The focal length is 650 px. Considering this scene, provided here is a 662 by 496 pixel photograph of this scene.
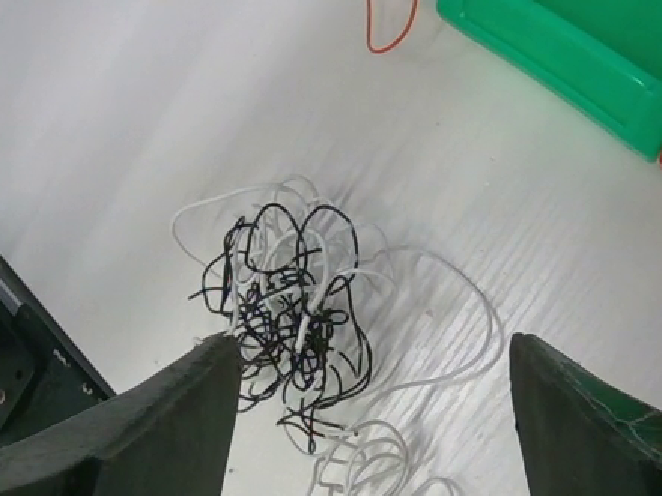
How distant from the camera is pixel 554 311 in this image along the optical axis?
0.887 ft

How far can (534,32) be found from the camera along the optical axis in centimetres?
25.7

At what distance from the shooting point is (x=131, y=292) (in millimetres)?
395

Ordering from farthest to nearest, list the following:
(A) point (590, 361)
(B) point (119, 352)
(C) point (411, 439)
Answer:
(B) point (119, 352) > (C) point (411, 439) > (A) point (590, 361)

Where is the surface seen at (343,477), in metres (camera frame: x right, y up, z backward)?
(0.006, -0.108, -0.303)

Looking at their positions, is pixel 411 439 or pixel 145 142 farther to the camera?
pixel 145 142

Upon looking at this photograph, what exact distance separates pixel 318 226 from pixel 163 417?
24.4cm

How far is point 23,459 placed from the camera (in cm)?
8.1

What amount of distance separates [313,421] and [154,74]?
0.801 ft

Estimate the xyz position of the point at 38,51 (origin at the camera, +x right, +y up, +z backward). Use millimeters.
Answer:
(-209, 141, -487)

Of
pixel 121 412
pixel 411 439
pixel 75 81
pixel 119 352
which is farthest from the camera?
pixel 75 81

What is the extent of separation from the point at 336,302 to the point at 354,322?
15 millimetres

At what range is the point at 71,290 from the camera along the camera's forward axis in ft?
1.382

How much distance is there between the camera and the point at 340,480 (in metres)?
0.303

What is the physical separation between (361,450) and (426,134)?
155 mm

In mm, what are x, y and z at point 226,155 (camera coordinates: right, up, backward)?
(-59, 52, -379)

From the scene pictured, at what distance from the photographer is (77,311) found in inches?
16.32

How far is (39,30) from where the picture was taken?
49.1cm

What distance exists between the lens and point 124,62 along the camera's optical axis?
43.9cm

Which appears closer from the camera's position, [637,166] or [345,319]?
[637,166]

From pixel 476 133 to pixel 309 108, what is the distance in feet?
0.319

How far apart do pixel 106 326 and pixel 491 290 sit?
0.780ft
